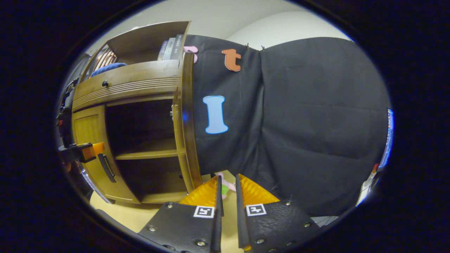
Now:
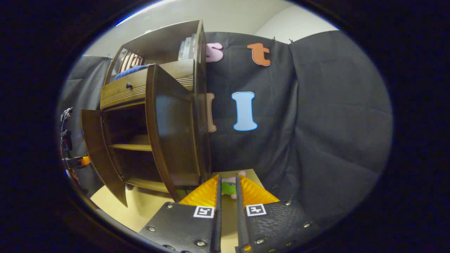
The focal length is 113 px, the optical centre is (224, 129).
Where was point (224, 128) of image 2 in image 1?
[195, 132]
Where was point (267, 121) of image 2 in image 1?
[236, 123]
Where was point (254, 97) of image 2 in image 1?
[224, 101]
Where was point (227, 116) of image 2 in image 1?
[199, 120]
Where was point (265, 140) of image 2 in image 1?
[236, 141]
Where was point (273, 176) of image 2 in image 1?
[247, 175]
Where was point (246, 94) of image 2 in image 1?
[217, 98]
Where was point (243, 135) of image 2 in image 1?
[215, 138]
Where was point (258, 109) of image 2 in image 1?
[227, 112]
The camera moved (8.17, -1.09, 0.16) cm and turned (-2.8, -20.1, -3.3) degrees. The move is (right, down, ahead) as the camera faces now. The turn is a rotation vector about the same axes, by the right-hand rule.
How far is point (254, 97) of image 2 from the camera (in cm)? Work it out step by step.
In image 1: (224, 101)
Lens distortion: too large to triangulate
Estimated depth: about 77.4 cm
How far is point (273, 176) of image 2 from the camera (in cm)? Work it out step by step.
In image 1: (247, 175)
Lens distortion: too large to triangulate
Estimated depth: about 96.5 cm
